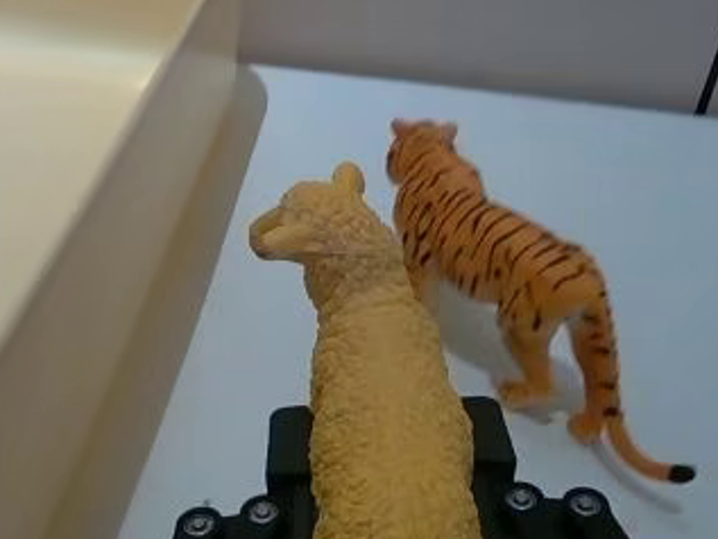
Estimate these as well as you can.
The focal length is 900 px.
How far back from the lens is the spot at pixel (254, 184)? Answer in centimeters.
Its depth is about 32.5 centimeters.
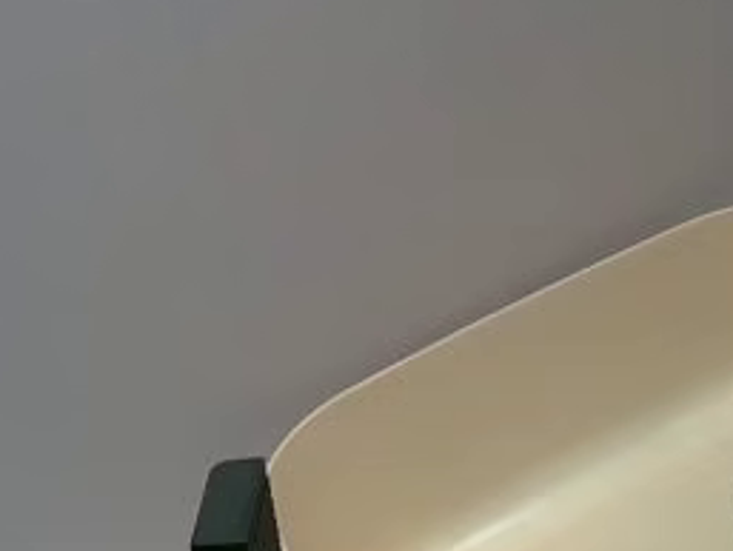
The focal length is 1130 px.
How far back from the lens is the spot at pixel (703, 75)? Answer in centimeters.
Its depth is about 43.2 centimeters.
